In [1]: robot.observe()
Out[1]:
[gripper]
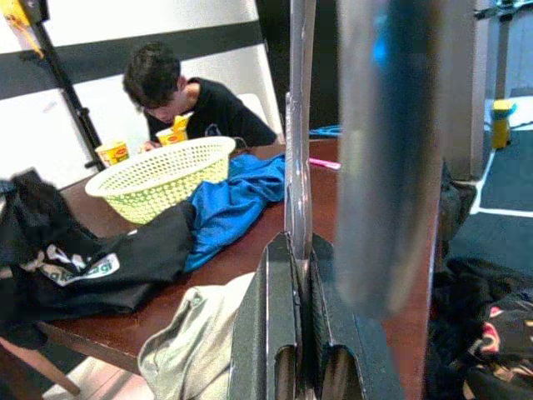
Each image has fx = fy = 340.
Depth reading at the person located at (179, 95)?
1.135m
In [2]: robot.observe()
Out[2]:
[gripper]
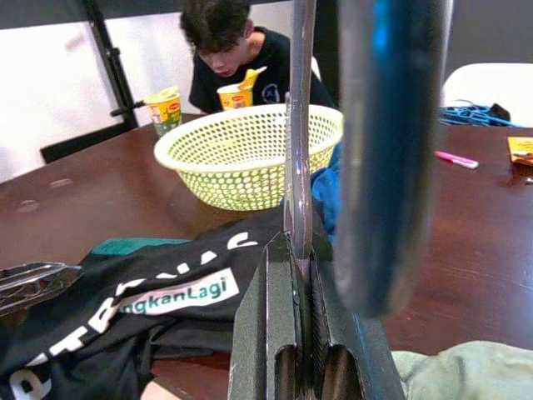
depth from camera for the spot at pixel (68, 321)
0.305m
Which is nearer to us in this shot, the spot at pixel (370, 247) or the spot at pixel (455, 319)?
the spot at pixel (370, 247)
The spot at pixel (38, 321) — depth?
0.297m
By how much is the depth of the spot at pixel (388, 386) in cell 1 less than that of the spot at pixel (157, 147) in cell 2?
0.455m
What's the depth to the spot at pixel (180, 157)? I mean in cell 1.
0.842m
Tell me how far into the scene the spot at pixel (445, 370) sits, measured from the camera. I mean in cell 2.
0.231m
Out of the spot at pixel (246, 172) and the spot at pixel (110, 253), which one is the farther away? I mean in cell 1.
the spot at pixel (246, 172)
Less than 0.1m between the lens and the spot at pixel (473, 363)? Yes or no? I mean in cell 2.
no
